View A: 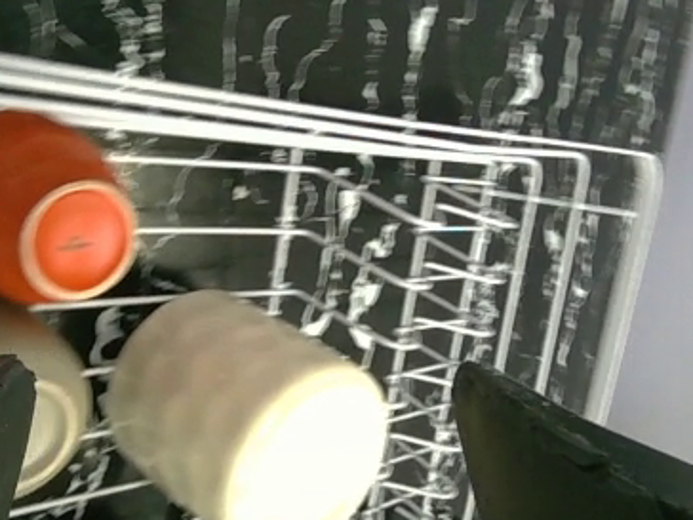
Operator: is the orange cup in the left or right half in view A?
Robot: Left.
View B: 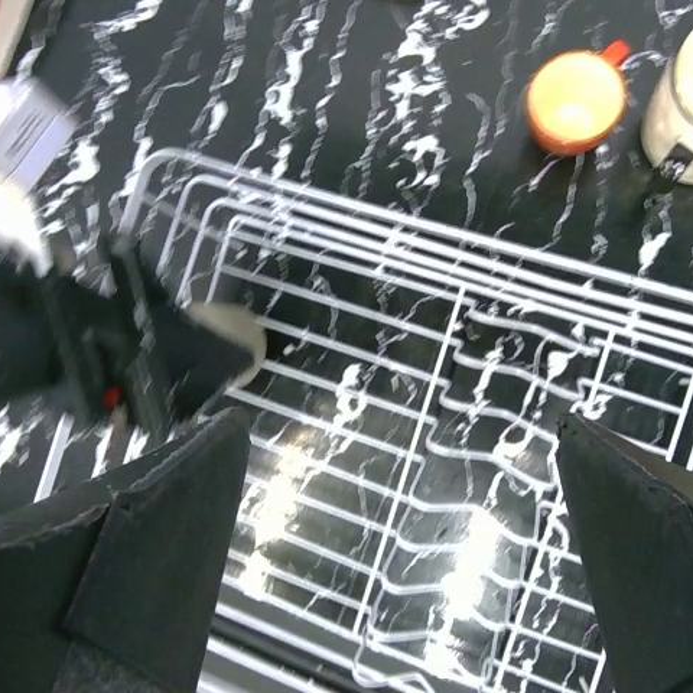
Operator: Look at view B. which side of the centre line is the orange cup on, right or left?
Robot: Right.
